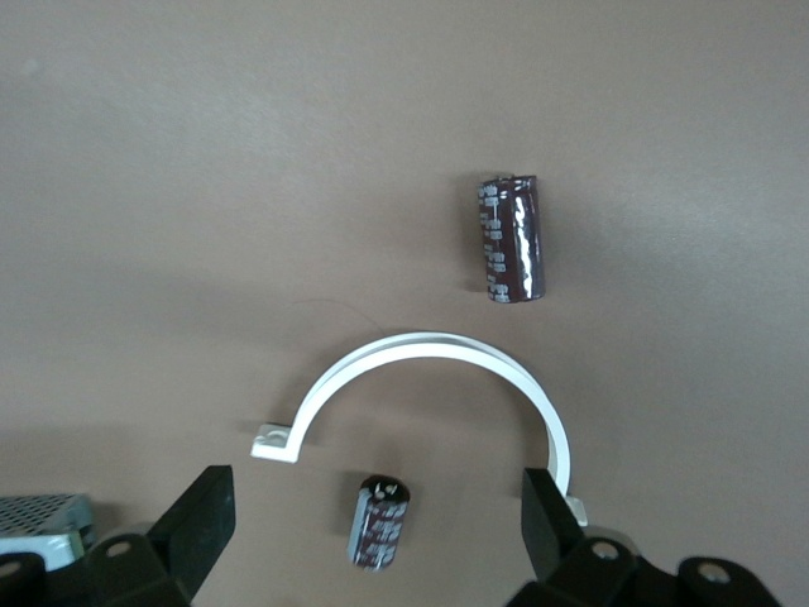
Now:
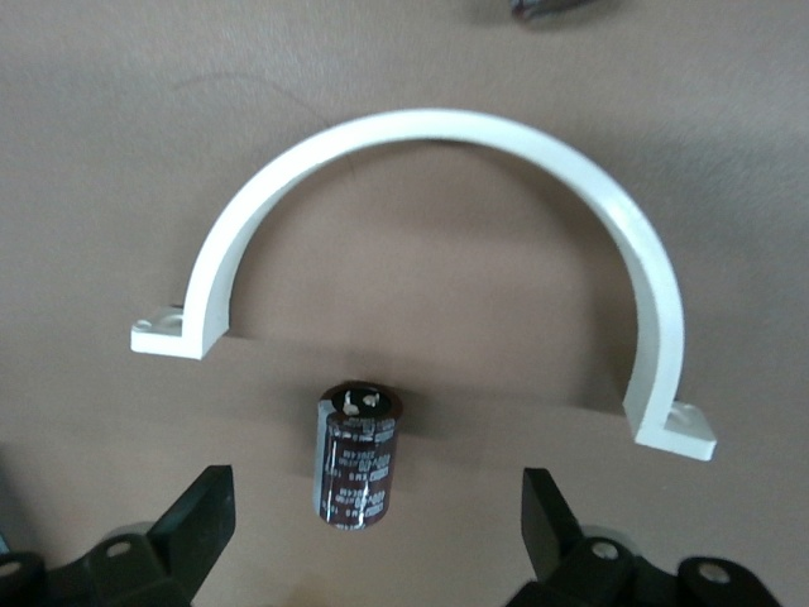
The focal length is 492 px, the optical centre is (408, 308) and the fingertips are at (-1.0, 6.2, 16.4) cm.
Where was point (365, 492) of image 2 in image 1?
[385, 547]
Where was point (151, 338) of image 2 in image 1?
[265, 448]
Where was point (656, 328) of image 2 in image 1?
[556, 455]
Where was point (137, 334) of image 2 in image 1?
[257, 445]
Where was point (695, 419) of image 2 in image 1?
[576, 508]
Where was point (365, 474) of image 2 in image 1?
[387, 536]
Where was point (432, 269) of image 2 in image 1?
[434, 417]
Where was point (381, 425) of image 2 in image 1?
[399, 506]
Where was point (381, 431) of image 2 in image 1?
[398, 510]
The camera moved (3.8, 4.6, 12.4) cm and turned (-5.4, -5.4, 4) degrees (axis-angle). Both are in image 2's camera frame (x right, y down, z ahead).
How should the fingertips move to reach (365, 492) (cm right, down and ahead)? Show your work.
Match in image 1: (385, 547)
Lens distortion: small
With the camera's turn undone = (385, 547) rotated by (5.4, 5.4, -4) degrees = (446, 492)
Shift in x = 446 - 365 = 81 px
Pixels from centre = 446 - 408 = 38 px
Depth = (focal length × move right - pixels from centre × move ahead) / shift = (492 × 3.8 - 38 × 12.4) / 81 = (1869.6 - 471.2) / 81 = 1398.4 / 81 = 17.3 cm
Right of the camera = (x - centre x) × depth / focal length = (365 - 408) × 17.3 / 492 = -1.5 cm
Down from the camera = (y - centre y) × depth / focal length = (492 - 308) × 17.3 / 492 = 6.5 cm
Offset = (right, down, depth) - fingertips = (-1.5, 6.5, 17.3) - (-1.0, 6.2, 16.4) = (-0.5, 0.3, 0.9) cm
Between the fingers? maybe
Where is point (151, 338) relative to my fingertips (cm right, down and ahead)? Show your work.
Match in image 1: (265, 448)
Lens distortion: small
With the camera's turn undone = (265, 448) rotated by (5.4, 5.4, -4) degrees = (325, 404)
Shift in x = 325 - 151 = 174 px
Pixels from centre = 325 - 408 = -83 px
Depth = (focal length × move right - pixels from centre × move ahead) / shift = (492 × 3.8 - (-83) × 12.4) / 174 = (1869.6 - (-1029.2)) / 174 = 2898.8 / 174 = 16.7 cm
Right of the camera = (x - centre x) × depth / focal length = (151 - 408) × 16.7 / 492 = -8.7 cm
Down from the camera = (y - centre y) × depth / focal length = (338 - 308) × 16.7 / 492 = 1.0 cm
Offset = (right, down, depth) - fingertips = (-8.7, 1.0, 16.7) - (-1.0, 6.2, 16.4) = (-7.7, -5.2, 0.3) cm
Between the fingers? no
